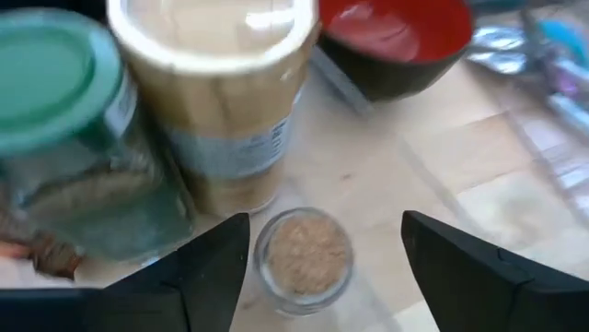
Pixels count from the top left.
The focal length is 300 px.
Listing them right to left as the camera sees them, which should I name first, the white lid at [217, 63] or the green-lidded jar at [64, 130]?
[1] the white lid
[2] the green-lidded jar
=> [1]
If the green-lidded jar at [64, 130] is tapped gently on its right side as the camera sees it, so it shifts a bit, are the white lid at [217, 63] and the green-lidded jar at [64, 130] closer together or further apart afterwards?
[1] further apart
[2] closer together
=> [1]
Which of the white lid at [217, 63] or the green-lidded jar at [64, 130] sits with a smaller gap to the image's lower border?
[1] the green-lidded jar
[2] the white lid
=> [1]
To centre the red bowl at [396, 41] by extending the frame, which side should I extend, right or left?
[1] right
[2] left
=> [1]
